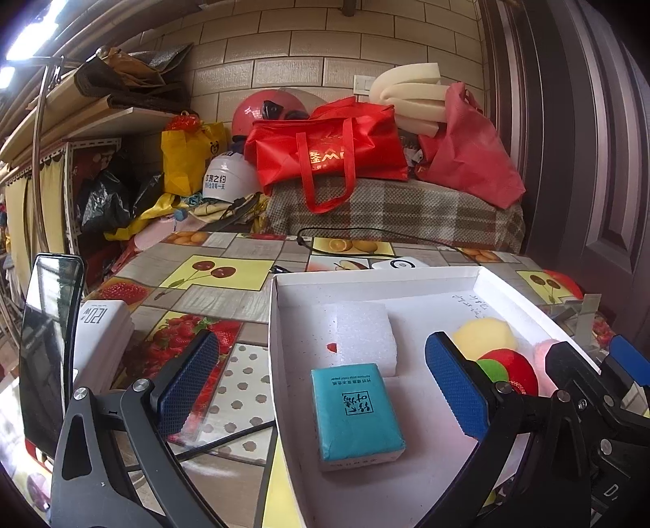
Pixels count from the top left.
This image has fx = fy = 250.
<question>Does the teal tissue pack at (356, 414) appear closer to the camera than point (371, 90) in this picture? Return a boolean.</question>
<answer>true</answer>
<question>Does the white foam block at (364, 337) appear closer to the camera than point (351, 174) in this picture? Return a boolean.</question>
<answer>true</answer>
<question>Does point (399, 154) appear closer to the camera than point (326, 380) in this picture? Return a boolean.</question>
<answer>false</answer>
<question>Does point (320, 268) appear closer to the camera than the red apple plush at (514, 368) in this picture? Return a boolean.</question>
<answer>false</answer>
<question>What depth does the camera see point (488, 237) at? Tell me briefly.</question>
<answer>Seen from the camera, point (488, 237) lies at a depth of 55.4 centimeters.</answer>
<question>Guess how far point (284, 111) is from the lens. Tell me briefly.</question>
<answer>The distance between the lens and point (284, 111) is 62.2 centimeters.</answer>
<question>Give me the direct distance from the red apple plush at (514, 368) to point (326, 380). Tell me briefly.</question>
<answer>The red apple plush at (514, 368) and point (326, 380) sit about 13.1 centimeters from each other.</answer>
